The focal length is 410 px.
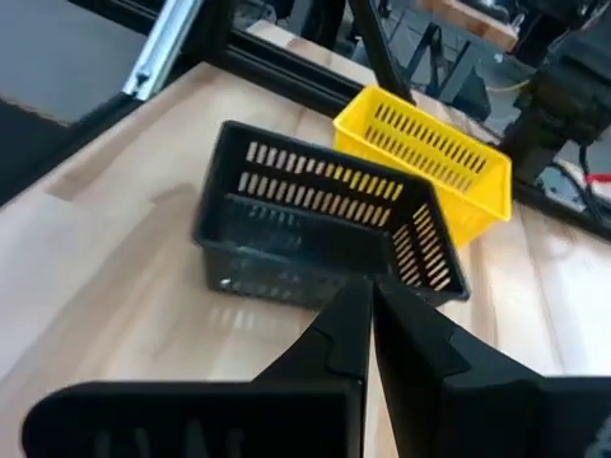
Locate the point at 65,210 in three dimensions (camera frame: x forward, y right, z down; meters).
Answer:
(0.252, -0.138, -0.011)

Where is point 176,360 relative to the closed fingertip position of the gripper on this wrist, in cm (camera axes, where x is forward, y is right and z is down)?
(10.2, -8.2, 4.6)

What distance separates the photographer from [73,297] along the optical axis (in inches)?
8.54

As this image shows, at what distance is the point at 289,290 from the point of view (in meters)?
0.24

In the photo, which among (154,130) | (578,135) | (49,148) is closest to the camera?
(49,148)

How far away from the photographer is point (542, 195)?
17.29 inches

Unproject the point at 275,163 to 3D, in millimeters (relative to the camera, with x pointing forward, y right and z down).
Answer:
(293, -20, -45)

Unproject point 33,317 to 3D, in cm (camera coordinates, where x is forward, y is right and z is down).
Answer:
(20.4, -12.6, 4.1)

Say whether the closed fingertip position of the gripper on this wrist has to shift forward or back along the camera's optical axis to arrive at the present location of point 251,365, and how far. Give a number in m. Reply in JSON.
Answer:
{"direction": "forward", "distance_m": 0.111}

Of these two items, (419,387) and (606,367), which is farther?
(606,367)

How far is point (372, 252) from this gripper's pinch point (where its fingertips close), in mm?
204

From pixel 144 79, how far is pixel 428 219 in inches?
10.23

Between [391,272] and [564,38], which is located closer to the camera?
[391,272]

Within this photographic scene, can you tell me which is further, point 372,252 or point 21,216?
point 372,252

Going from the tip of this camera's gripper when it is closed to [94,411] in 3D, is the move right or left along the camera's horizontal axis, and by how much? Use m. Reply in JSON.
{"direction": "left", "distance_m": 0.037}

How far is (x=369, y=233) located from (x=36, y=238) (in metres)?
0.21

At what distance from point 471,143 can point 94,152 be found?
0.32 m

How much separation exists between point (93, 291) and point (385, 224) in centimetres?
20.2

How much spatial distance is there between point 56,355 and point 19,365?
13 mm

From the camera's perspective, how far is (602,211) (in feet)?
1.58

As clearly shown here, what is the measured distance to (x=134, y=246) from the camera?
0.25 metres

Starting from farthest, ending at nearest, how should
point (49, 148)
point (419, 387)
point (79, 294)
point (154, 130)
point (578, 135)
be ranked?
point (578, 135)
point (154, 130)
point (49, 148)
point (79, 294)
point (419, 387)

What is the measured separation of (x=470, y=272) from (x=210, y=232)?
0.708 feet

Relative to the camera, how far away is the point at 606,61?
349 mm

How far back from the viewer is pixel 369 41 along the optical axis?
0.39 metres

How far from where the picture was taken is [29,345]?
19.5cm

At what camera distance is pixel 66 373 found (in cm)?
19.1
